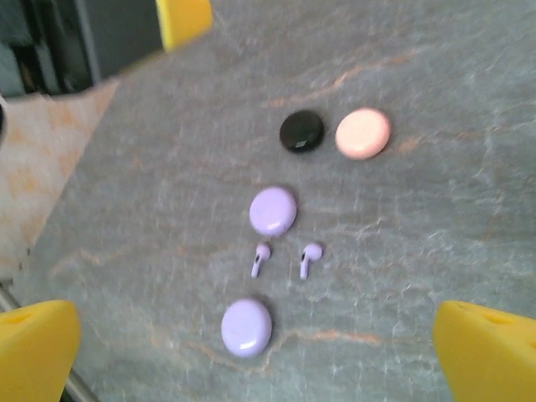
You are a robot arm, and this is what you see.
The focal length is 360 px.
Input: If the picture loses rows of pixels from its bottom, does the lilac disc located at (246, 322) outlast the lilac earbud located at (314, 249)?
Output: no
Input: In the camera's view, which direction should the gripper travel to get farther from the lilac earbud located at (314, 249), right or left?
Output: left
